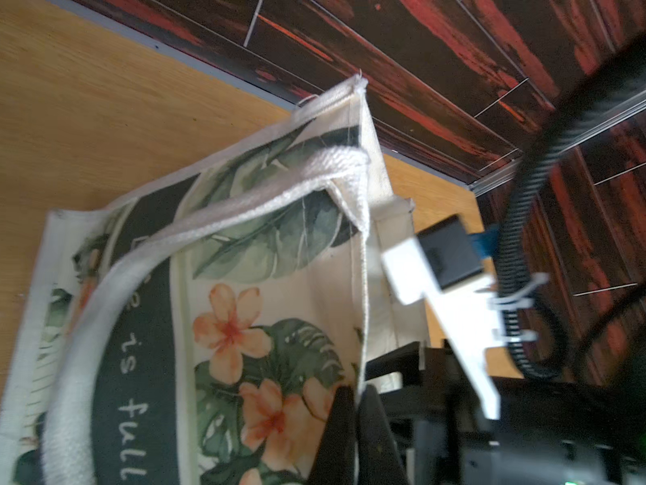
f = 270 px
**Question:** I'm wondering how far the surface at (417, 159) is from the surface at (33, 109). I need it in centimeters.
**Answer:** 67.4 cm

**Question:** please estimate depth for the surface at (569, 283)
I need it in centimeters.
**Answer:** 59.7 cm

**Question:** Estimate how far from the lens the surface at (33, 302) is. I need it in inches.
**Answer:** 9.8 in

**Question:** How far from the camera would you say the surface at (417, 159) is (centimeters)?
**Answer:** 69.9 cm

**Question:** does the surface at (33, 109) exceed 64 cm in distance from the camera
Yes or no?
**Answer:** No

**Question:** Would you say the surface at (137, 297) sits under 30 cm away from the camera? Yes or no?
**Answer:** Yes

